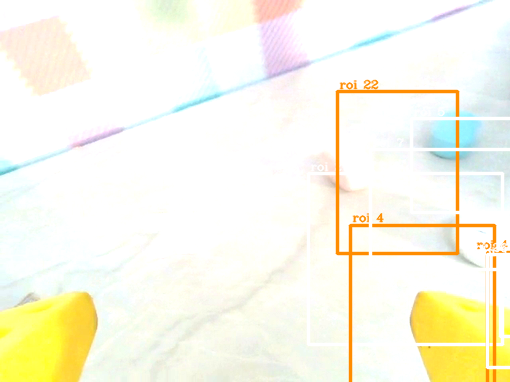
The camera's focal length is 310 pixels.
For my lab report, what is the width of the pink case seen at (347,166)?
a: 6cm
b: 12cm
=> a
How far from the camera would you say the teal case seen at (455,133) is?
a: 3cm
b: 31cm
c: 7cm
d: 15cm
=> b
